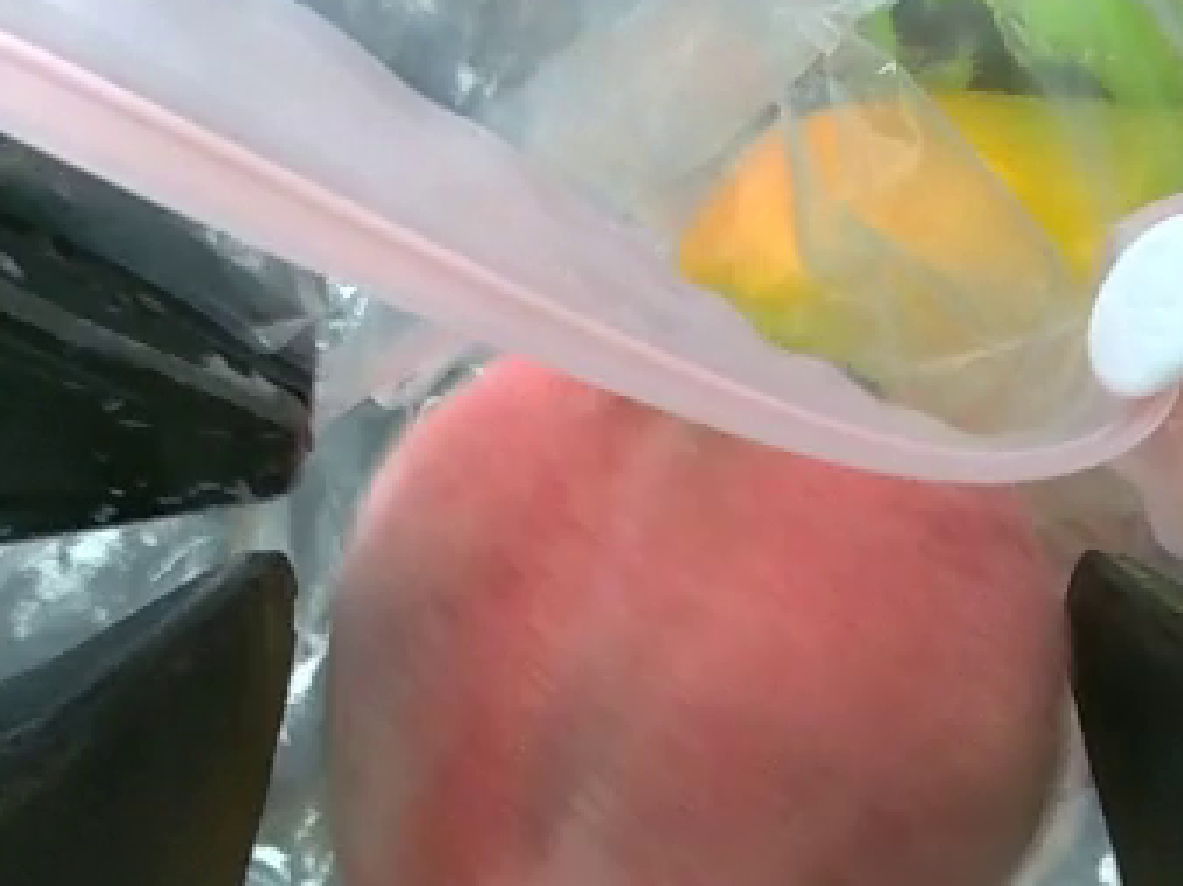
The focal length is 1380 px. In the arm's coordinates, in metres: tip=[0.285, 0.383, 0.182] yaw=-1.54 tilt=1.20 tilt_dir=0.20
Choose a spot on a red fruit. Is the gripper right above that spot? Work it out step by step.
Red fruit: pixel (698, 709)
Going straight down, the gripper lands at: (676, 589)
Gap right in the picture: about 0.011 m
Gap up in the picture: about -0.014 m
Picture right, in the arm's axes = (cos(yaw), sin(yaw)) = (cos(-1.54), sin(-1.54)) = (0.031, -1.000)
Picture up, in the arm's axes = (-sin(yaw), cos(yaw)) = (1.000, 0.031)
Move = gap right * picture right + gap up * picture up = 0.011 * (0.031, -1.000) + (-0.014) * (1.000, 0.031) = (-0.014, -0.011) m
Target = tip + move = (0.285, 0.383) + (-0.014, -0.011) = (0.271, 0.372) m
Distance to move = sqrt((-0.014)^2 + (-0.011)^2) = 0.018 m
Lined up (within 0.02 m)? 0.018 < 0.02, so yes
